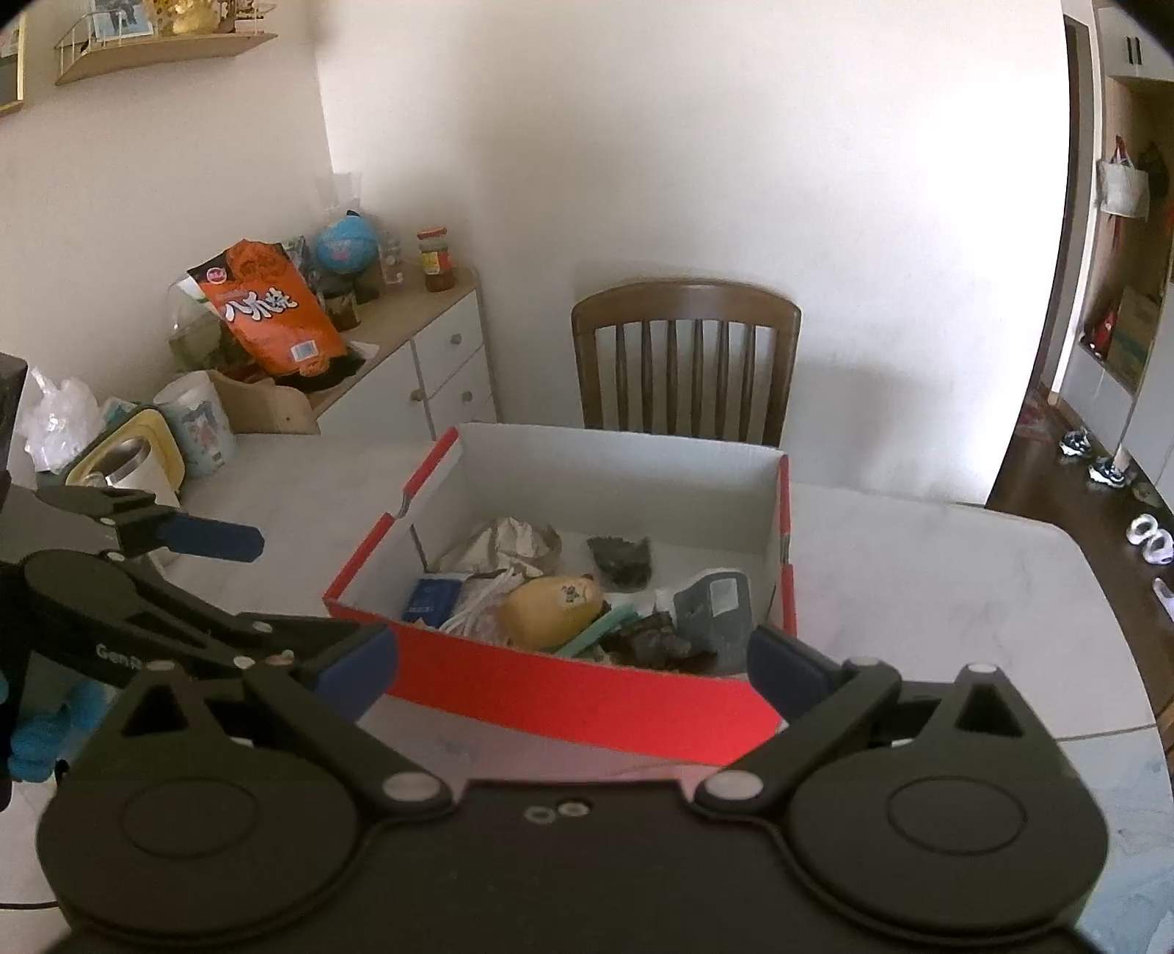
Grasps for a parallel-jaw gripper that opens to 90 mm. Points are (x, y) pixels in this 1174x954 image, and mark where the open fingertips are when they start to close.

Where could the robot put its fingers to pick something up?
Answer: [[179, 584], [245, 520]]

